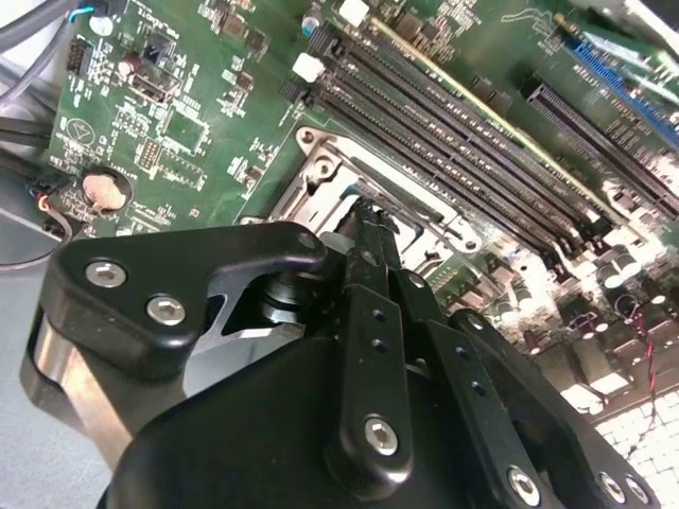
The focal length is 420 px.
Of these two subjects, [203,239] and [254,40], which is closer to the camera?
[203,239]

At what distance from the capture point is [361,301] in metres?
0.094

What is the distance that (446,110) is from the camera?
0.539ft

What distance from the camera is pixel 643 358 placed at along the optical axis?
220 millimetres

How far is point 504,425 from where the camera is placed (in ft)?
0.246

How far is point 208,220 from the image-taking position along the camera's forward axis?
21.1 cm

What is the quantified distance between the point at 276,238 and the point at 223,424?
0.176 ft

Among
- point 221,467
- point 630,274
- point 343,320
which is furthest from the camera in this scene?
point 630,274

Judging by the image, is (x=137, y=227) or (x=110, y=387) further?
(x=137, y=227)

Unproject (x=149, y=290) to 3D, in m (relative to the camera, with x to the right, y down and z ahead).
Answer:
(-0.032, 0.006, 0.072)

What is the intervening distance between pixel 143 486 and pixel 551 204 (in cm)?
18.4

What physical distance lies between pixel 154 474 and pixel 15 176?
0.234 metres

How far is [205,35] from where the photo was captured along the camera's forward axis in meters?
0.158

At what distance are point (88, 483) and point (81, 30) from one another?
174mm

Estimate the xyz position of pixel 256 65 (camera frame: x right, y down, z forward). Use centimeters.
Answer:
(-3.2, -7.3, 16.3)

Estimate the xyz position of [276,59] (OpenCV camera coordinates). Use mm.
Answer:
(-23, -74, 161)

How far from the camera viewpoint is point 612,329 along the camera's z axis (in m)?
0.225

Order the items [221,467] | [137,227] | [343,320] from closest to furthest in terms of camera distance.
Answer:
[221,467], [343,320], [137,227]

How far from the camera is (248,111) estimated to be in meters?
0.175

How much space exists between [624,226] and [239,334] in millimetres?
151

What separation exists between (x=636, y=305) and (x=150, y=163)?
24.0cm

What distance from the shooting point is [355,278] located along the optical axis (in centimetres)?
11.1

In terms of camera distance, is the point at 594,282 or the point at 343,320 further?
the point at 594,282
